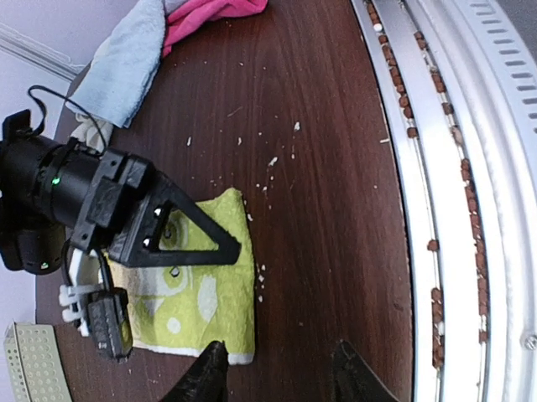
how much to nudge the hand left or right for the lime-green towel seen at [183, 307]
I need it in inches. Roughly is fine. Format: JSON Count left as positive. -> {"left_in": 3}
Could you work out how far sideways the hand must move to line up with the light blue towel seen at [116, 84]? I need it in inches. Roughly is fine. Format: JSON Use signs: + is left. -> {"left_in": 9}
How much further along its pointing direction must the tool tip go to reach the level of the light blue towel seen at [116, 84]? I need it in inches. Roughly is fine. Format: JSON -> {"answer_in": 12}
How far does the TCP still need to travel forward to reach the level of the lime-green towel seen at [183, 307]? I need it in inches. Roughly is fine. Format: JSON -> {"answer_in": 4}
